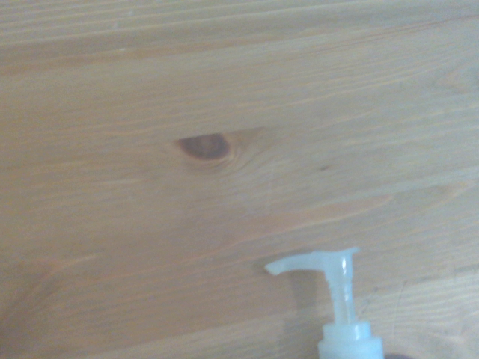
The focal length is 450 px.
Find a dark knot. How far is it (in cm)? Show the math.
Location: (203, 146)
Edge pixels: (183, 151), (228, 144)
Apparent size = sqrt((228 - 183)**2 + (151 - 144)**2) = 46 px
True size ~ 2.4 cm
Depth = focal length * true size / apparent size = 450 * 2.4 / 46 = 23.5 cm
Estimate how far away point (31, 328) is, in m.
0.212
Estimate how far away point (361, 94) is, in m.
0.252
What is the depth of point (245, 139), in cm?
24.1
